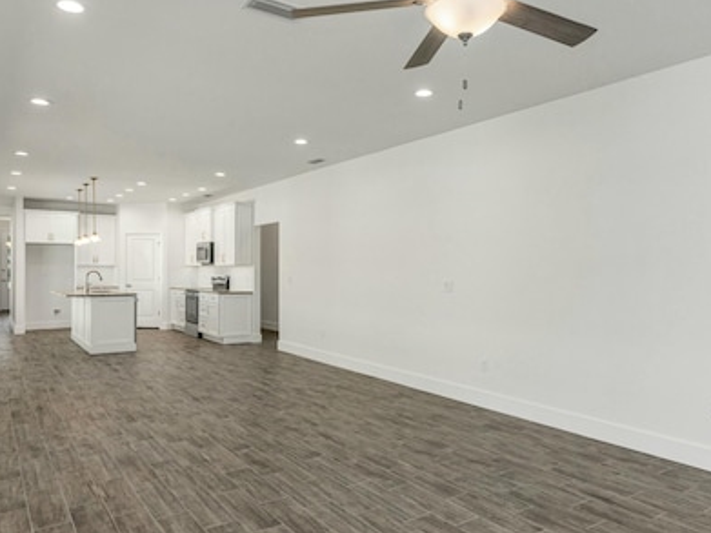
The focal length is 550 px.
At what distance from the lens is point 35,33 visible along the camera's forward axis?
3224mm

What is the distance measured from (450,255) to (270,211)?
431 cm

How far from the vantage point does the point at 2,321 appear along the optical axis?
13.2m

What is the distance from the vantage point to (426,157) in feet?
19.9

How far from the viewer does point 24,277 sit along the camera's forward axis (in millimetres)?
10920

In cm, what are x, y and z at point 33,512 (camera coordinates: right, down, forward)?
(-177, 134, 305)

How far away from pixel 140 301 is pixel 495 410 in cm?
889

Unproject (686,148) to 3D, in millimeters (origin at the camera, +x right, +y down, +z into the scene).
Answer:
(2291, -825, 3883)

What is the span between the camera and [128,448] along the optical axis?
4.11 m

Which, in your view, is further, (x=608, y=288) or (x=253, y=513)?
(x=608, y=288)

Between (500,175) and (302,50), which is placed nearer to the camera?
(302,50)

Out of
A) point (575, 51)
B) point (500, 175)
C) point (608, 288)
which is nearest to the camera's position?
point (575, 51)

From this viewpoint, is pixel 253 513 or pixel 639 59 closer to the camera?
pixel 253 513

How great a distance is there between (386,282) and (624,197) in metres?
3.03

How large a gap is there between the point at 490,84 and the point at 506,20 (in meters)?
2.01

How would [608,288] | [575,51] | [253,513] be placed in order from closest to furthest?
[253,513], [575,51], [608,288]

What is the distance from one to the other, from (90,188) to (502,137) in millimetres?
7426

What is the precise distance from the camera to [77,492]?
3.32 metres

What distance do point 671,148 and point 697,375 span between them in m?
1.58

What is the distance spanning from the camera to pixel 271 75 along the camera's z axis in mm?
3989

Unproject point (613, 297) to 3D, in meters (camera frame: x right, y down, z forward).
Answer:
(1.98, 0.23, 4.34)

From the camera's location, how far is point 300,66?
3812 mm

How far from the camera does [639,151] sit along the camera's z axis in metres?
4.15
